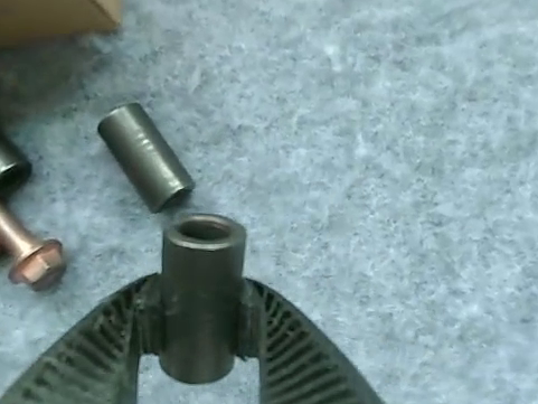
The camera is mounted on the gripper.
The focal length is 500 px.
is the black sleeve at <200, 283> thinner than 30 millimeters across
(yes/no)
yes
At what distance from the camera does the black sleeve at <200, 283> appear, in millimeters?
106 millimeters
